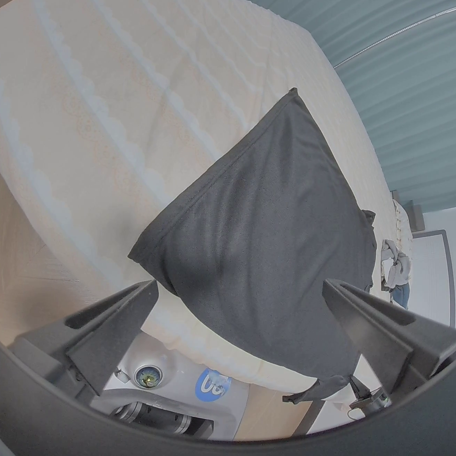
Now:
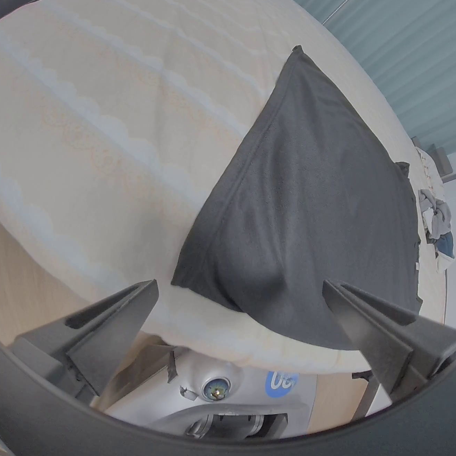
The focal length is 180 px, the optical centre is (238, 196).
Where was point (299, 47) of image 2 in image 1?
[295, 89]
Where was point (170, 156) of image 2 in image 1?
[153, 163]
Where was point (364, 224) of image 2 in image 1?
[309, 256]
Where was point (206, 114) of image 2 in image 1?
[190, 136]
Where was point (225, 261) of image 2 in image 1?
[173, 252]
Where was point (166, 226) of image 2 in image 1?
[136, 214]
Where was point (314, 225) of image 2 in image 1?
[257, 244]
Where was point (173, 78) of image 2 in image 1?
[172, 99]
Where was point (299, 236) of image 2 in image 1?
[240, 250]
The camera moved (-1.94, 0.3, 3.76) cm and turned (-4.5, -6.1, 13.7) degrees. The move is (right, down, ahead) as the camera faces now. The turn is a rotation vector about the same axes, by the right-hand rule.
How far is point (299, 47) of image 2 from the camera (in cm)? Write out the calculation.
In image 1: (295, 89)
Lens distortion: too large to triangulate
Depth ≈ 29.4 cm
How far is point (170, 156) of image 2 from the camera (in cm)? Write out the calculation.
In image 1: (153, 163)
Lens distortion: too large to triangulate
Depth ≈ 11.8 cm
